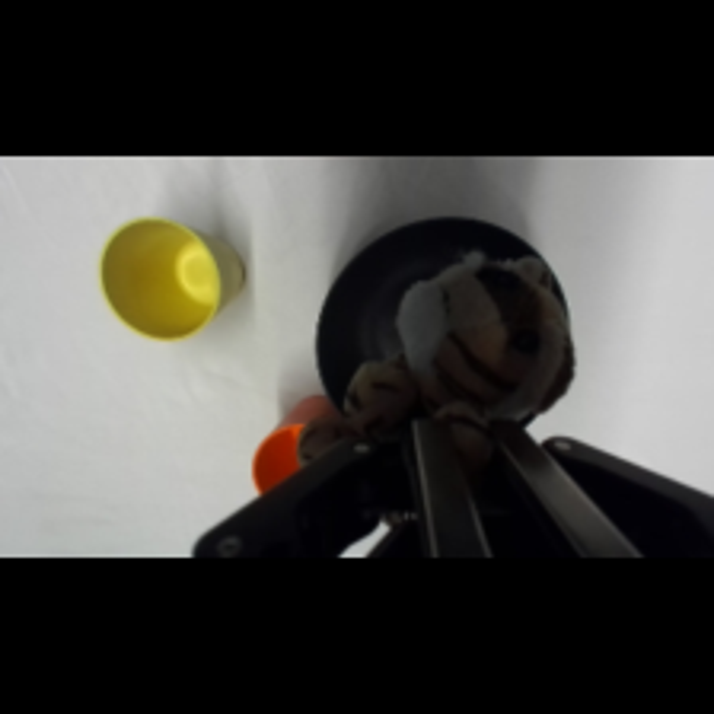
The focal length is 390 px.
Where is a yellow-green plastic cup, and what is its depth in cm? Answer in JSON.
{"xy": [160, 278], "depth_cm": 30.4}
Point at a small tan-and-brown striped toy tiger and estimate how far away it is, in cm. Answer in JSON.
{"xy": [482, 339], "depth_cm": 11.8}
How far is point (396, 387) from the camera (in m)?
0.13
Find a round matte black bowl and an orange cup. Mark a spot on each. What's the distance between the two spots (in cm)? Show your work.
Round matte black bowl: pixel (358, 320), depth ≈ 31.5 cm
Orange cup: pixel (275, 460), depth ≈ 30.9 cm
Gap across the image ≈ 13.1 cm
Depth gap = 31.5 - 30.9 = 0.6 cm
Distance = √(gap across the image² + depth gap²) = √(13.1² + 0.6²) = 13.1 cm
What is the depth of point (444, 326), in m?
0.12
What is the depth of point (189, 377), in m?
0.35
